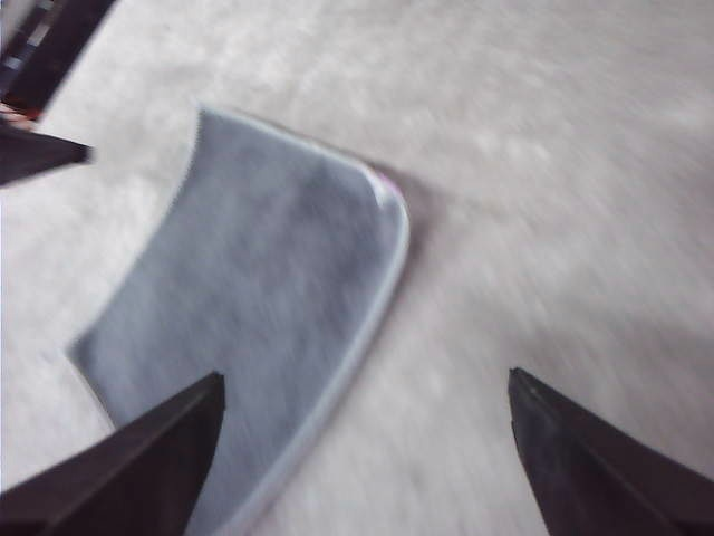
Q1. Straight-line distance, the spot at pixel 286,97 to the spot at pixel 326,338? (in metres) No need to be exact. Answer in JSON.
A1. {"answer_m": 0.20}

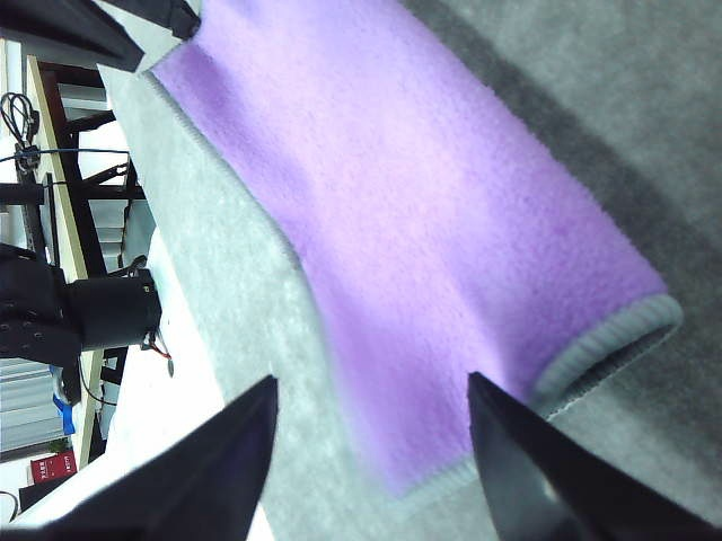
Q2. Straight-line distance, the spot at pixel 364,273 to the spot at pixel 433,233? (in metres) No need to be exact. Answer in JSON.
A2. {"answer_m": 0.04}

